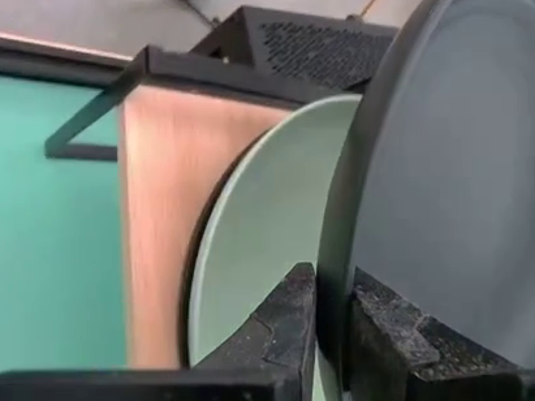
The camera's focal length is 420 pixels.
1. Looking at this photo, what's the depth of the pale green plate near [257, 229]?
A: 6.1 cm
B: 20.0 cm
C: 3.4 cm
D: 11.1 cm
B
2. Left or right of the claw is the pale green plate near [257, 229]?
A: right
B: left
B
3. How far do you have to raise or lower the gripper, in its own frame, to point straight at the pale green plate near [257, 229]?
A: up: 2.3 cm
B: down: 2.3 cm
B
